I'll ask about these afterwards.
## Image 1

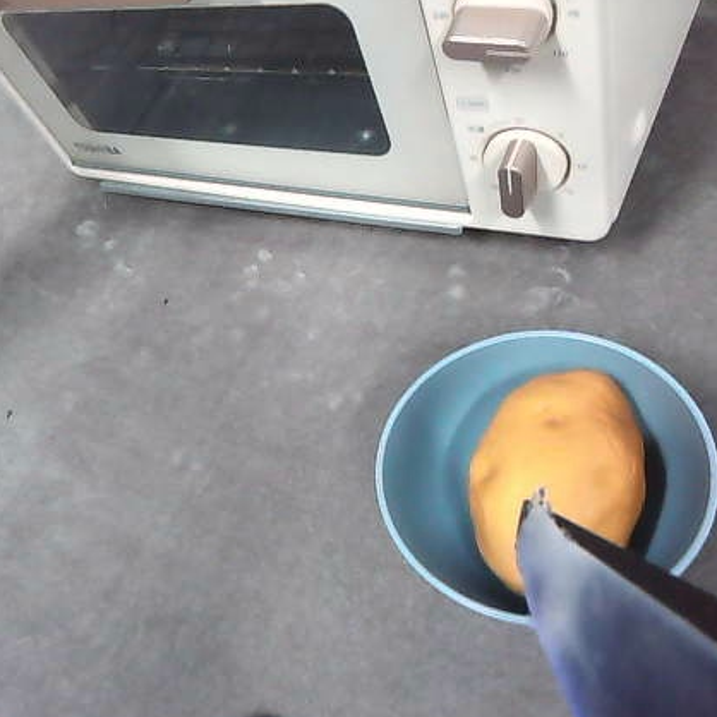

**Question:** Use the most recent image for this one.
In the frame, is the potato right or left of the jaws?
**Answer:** right

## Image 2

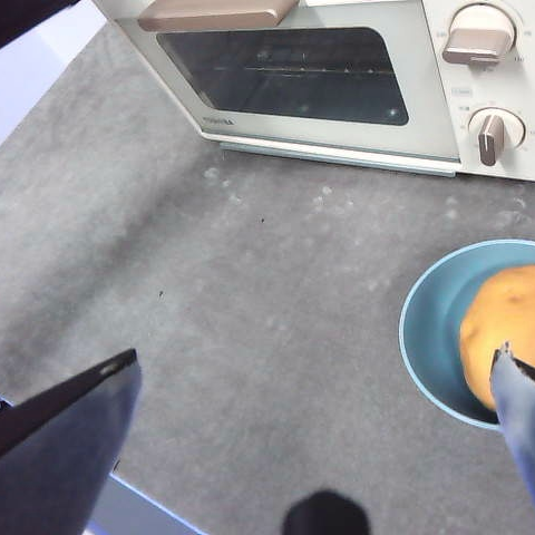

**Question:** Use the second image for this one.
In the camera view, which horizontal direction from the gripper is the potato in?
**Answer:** right

